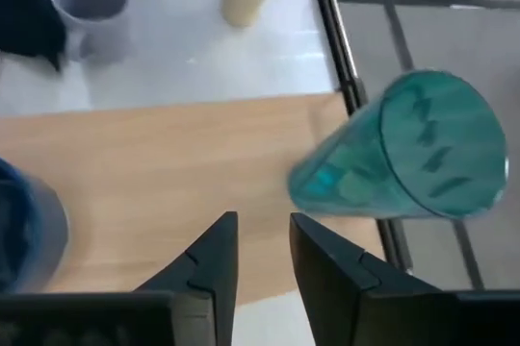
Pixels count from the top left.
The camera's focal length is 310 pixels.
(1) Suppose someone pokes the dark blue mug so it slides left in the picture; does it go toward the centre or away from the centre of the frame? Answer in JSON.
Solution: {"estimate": "away from the centre"}
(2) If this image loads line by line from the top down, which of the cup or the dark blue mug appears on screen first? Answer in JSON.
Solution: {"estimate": "the cup"}
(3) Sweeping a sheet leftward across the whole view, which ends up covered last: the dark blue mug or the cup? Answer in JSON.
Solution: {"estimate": "the dark blue mug"}
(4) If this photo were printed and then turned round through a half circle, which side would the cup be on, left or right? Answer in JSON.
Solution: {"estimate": "left"}
